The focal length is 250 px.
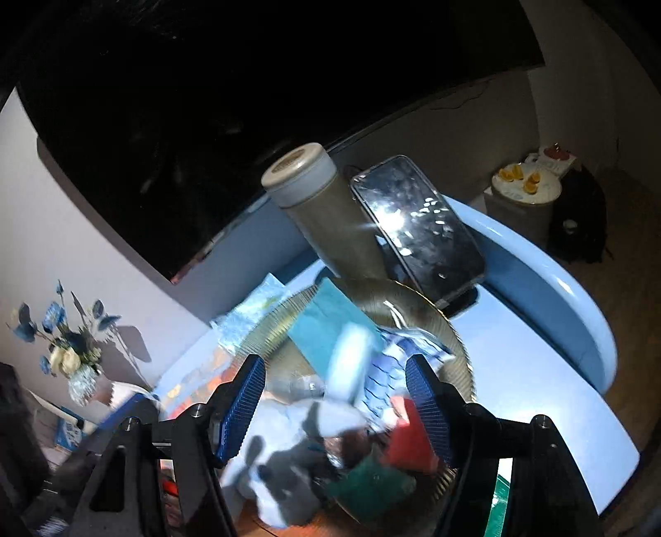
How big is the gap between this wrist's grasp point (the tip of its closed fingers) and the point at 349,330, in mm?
119

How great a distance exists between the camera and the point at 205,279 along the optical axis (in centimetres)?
43.6

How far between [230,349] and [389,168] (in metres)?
0.314

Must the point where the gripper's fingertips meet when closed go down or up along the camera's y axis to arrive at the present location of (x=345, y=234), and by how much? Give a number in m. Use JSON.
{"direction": "up", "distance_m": 0.096}

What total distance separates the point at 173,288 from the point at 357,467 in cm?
43.6

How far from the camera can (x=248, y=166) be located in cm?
26.8

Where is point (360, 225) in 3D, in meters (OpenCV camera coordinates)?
(0.028, -0.071, 0.260)

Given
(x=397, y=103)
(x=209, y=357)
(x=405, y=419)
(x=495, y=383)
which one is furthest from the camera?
(x=209, y=357)

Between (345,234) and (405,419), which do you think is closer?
(405,419)

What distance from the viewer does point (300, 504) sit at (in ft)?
0.441

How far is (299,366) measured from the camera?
31.8cm

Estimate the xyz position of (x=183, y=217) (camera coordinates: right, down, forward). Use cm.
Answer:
(-18.7, -9.4, 26.9)

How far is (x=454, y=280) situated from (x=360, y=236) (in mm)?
108

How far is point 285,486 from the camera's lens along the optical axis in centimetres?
14.5

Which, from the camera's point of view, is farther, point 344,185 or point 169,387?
point 169,387

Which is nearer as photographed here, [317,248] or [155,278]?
[317,248]

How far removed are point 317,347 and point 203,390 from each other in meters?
0.246

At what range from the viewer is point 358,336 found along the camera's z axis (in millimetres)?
232

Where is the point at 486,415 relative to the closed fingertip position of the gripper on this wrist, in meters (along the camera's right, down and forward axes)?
(0.050, 0.004, -0.063)

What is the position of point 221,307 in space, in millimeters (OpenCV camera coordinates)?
(-228, 30, 484)

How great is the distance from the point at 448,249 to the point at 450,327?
87 millimetres

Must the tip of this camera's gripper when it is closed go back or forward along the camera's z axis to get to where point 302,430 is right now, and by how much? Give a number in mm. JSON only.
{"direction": "forward", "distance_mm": 53}

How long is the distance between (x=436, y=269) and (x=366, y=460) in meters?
0.181

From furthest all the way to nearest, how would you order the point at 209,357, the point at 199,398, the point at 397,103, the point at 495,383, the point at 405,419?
the point at 209,357
the point at 199,398
the point at 397,103
the point at 495,383
the point at 405,419

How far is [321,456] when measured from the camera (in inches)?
6.69

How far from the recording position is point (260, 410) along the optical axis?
21.1cm

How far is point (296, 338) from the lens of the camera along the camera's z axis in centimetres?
30.5
